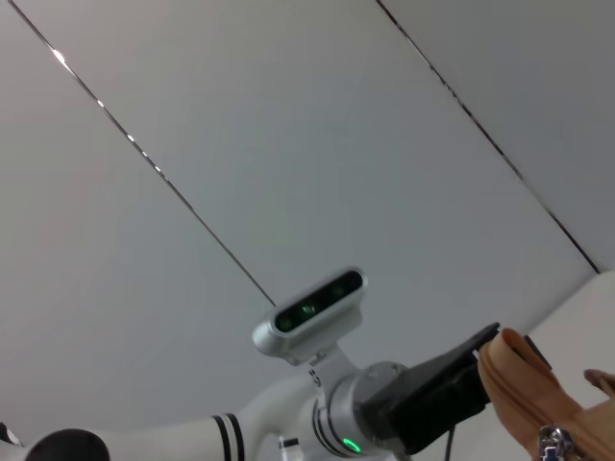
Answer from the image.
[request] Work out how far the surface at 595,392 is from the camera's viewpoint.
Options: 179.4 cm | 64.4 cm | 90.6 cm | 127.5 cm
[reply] 64.4 cm
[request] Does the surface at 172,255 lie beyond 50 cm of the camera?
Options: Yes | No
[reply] Yes
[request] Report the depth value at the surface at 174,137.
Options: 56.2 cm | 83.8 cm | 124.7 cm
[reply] 83.8 cm
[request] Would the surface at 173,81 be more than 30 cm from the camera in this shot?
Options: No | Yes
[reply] Yes
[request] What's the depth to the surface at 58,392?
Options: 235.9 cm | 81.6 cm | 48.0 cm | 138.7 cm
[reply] 81.6 cm
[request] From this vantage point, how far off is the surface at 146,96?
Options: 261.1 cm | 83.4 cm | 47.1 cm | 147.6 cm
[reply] 83.4 cm
